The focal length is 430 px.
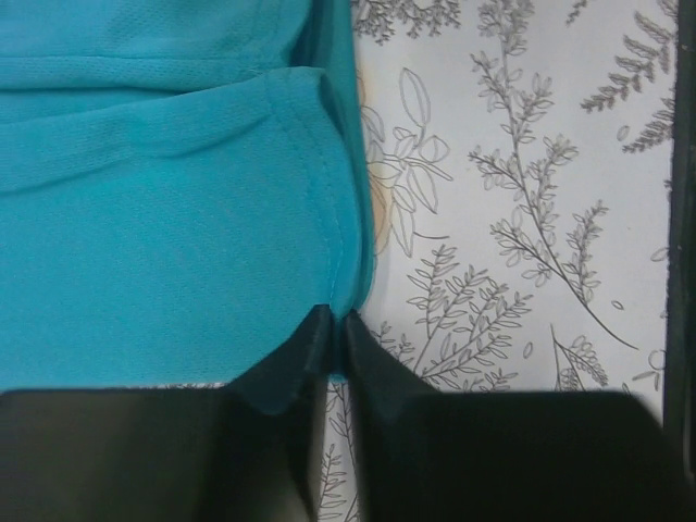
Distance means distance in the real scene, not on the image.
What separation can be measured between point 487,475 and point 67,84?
0.17 meters

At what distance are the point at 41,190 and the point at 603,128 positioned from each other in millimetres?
198

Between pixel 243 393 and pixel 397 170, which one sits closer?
pixel 243 393

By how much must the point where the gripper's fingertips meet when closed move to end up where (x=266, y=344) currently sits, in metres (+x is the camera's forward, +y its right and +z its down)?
(0.004, -0.025, 0.011)

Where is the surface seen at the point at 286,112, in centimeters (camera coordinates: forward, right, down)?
(13.9, -1.7, -5.0)

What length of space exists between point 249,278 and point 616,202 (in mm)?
129

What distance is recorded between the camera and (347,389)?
0.15 meters

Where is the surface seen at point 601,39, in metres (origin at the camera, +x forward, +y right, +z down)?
(0.139, 0.087, -0.074)

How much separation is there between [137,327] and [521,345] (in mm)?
139

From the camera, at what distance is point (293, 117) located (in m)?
0.14

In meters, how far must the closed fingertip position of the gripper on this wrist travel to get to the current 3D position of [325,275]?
0.01

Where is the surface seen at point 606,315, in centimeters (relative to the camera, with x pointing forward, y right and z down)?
(14.6, 9.2, 1.8)

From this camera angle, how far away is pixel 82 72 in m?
0.14

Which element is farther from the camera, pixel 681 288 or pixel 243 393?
pixel 681 288

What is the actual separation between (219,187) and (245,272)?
31mm

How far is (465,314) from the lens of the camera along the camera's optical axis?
15.0cm

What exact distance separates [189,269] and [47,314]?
60mm

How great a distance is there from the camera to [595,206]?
143 mm

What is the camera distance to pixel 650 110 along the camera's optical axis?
0.14 meters

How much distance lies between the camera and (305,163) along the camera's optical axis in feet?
0.47

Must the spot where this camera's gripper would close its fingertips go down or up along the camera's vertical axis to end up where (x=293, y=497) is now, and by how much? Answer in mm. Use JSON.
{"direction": "down", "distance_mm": 20}

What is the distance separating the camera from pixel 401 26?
0.473 ft

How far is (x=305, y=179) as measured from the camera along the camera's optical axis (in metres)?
0.15

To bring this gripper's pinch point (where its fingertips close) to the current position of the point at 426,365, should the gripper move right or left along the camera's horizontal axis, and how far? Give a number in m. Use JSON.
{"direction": "right", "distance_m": 0.033}
